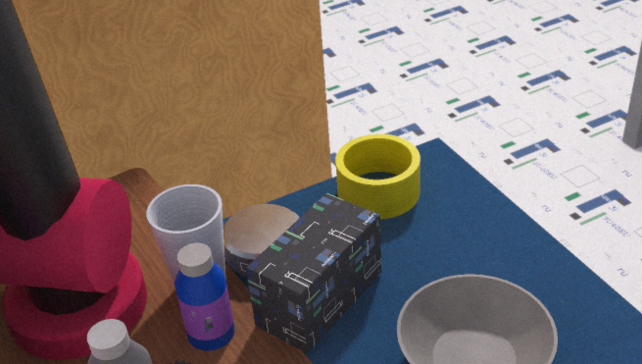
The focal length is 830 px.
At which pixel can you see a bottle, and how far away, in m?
(203, 298), 0.738 m

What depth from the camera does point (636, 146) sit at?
214.4 cm

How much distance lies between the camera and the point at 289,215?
872 mm

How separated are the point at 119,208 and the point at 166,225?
53 mm

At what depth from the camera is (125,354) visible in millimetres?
639

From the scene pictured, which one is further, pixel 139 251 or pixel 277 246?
pixel 139 251

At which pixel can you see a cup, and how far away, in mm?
(184,216), 820 mm

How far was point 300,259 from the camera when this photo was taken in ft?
2.478

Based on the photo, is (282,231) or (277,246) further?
(282,231)

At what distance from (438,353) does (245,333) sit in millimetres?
183

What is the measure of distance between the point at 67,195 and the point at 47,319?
0.453 feet

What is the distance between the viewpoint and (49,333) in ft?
2.506

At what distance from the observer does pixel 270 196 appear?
1.399 metres

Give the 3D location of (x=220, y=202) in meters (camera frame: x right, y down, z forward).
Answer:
(-0.095, 0.019, 0.780)

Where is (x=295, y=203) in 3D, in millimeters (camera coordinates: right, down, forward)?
(-29, 24, 943)

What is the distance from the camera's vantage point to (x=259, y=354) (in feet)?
2.537

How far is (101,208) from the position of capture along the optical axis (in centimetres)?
74.0

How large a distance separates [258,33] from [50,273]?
23.25 inches
